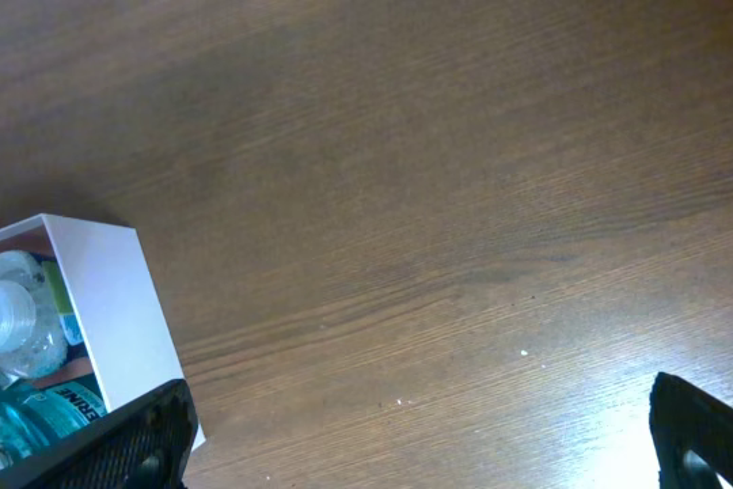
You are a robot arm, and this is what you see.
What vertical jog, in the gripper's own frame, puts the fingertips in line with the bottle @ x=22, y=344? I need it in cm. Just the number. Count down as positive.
9.1
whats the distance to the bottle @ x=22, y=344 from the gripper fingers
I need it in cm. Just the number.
28.2
